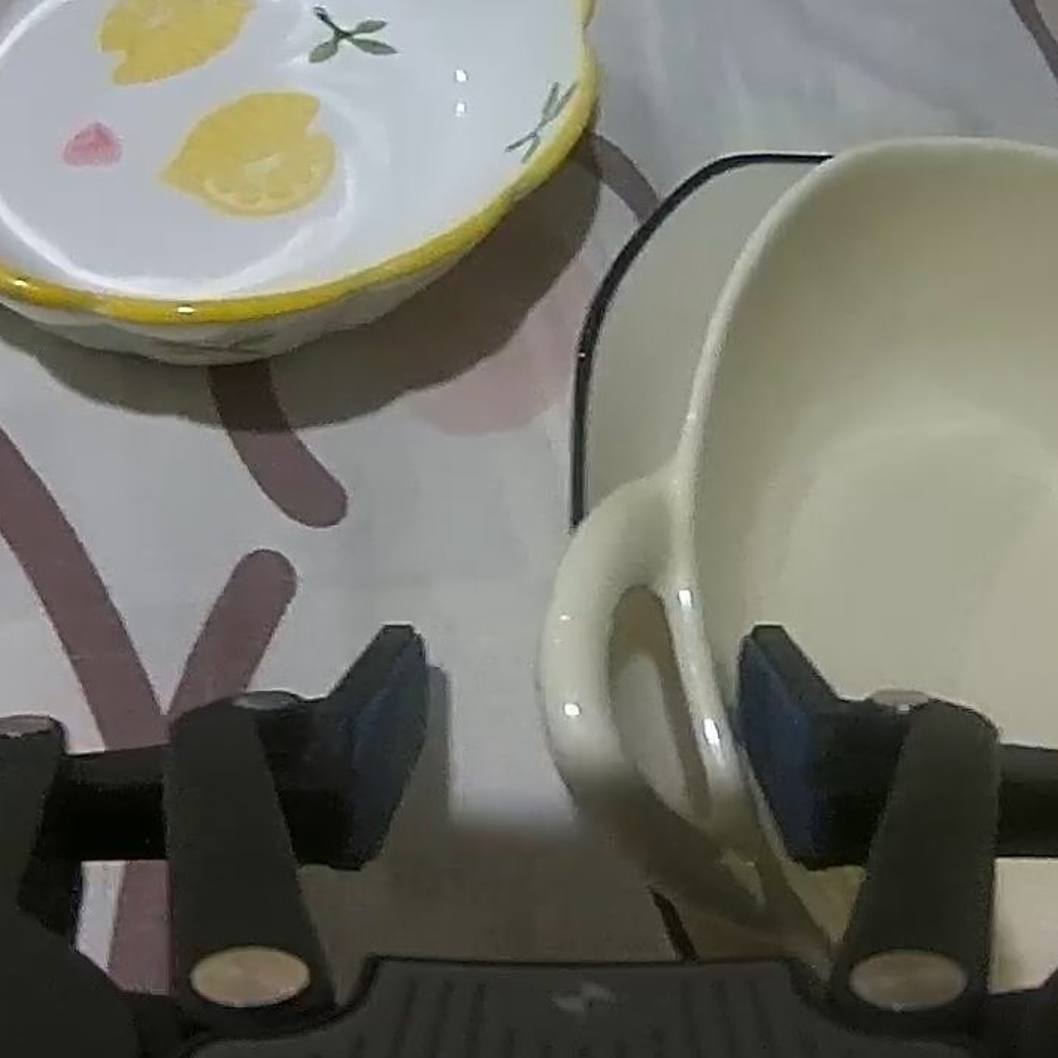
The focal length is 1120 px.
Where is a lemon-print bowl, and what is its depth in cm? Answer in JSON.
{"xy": [196, 63], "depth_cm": 22.0}
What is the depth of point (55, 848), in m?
0.08
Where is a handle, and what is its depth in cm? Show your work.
Location: (620, 548)
Edges: (549, 746), (723, 701)
Size in pixels = √((723 - 549)² + (746 - 701)²) = 180 px
True size ≈ 2.2 cm
Depth = focal length × true size / size in pixels = 1120 × 2.2 / 180 = 13.7 cm
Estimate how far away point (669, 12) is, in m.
0.28
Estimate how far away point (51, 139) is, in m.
0.21
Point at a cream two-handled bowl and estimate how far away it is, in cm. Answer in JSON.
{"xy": [1016, 434], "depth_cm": 21.7}
